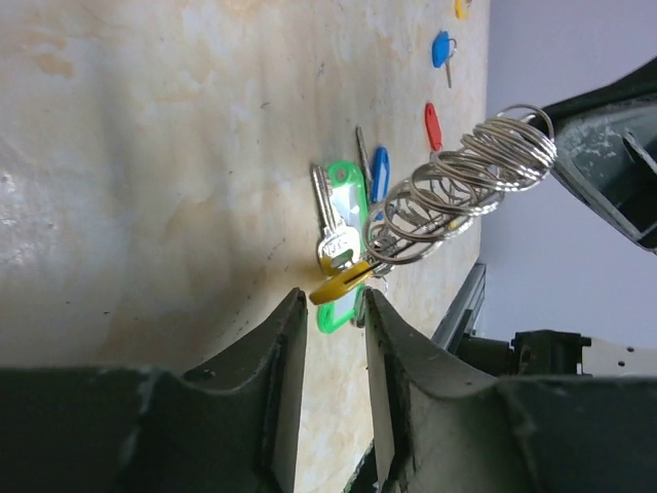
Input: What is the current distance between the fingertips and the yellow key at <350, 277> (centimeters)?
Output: 0.9 cm
